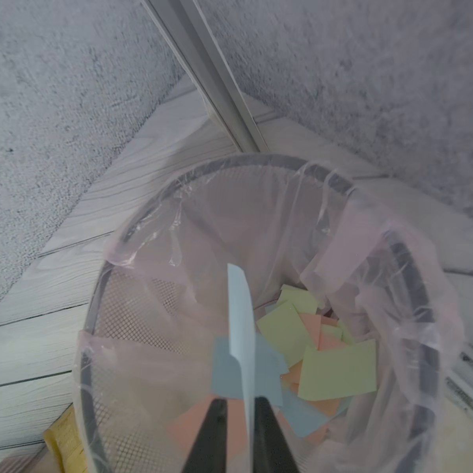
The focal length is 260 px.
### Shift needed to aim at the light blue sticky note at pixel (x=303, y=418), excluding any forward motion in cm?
Aligning the claw with the light blue sticky note at pixel (x=303, y=418) in the gripper's own frame takes 5.6 cm right and 16.0 cm down.

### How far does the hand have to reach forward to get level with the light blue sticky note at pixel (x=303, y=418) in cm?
Ignoring sideways offset, the light blue sticky note at pixel (x=303, y=418) is ahead of the fingertips along the tool axis by 9.7 cm.

